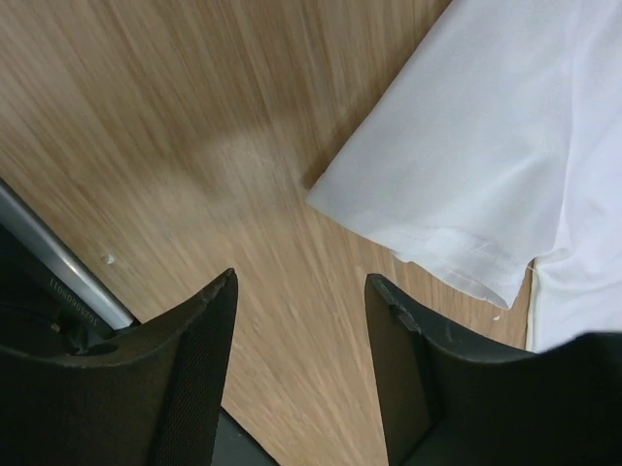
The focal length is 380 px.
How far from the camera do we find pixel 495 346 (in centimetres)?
7.8

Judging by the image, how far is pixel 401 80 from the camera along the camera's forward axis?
15.1cm

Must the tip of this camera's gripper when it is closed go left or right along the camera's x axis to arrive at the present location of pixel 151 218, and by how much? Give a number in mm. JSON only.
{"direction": "left", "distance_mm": 65}

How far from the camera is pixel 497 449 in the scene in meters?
0.057

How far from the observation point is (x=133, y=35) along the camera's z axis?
0.120 meters

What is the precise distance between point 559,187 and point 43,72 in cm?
23.8

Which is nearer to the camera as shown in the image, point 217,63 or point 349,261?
point 217,63

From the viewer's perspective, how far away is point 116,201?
0.154 meters

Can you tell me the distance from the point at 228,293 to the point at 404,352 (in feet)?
0.226

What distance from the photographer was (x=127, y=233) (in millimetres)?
164

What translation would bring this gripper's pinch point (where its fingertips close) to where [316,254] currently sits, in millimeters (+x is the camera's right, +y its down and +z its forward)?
(6, -8, 50)

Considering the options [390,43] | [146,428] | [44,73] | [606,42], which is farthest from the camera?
[606,42]

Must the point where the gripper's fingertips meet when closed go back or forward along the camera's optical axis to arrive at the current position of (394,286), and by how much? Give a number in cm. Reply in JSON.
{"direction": "back", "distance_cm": 1.9}

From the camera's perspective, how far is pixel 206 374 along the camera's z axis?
0.343 ft

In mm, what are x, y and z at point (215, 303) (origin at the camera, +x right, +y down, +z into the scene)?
(-29, 21, 116)

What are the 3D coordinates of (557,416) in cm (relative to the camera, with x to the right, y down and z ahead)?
(2.8, 2.1, 4.4)

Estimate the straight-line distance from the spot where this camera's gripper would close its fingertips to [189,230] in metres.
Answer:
0.060

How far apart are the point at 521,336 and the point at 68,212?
0.332 m

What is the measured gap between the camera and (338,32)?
135 millimetres

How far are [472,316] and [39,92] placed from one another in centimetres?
27.8

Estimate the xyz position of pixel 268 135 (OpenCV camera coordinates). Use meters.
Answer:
(-0.017, -0.040, 0.153)

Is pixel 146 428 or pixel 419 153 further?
pixel 419 153

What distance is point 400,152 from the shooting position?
0.563 feet

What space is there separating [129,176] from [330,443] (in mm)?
310

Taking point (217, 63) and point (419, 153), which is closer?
point (217, 63)

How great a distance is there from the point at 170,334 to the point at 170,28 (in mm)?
97

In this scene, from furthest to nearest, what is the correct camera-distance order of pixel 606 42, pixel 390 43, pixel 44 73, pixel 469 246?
pixel 469 246 > pixel 606 42 > pixel 390 43 > pixel 44 73
